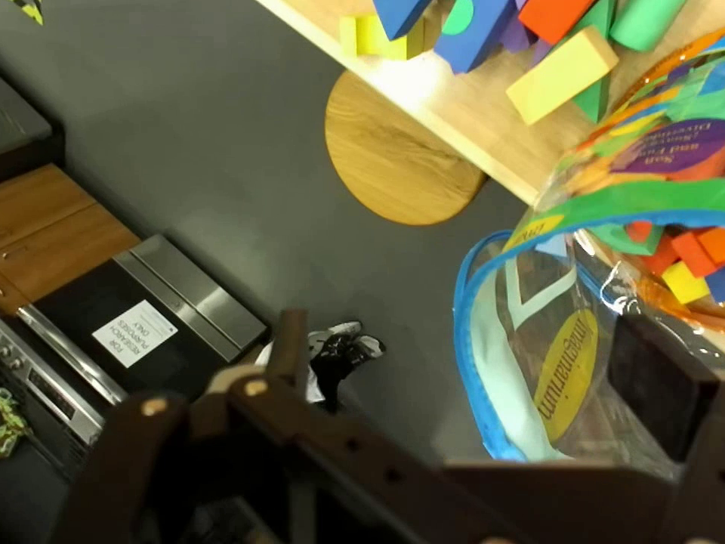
Question: What's the depth of the spot at x=408, y=48 in this frame (centimeters)? Return JSON.
Answer: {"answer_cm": 54}

Question: What's the depth of the spot at x=146, y=354 in this frame (centimeters)? Return JSON.
Answer: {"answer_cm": 242}

Question: What's the depth of the spot at x=91, y=334 in this frame (centimeters)? Return JSON.
Answer: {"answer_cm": 239}

Question: What's the depth of the spot at x=152, y=193 in this frame (centimeters)? Return JSON.
Answer: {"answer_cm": 275}

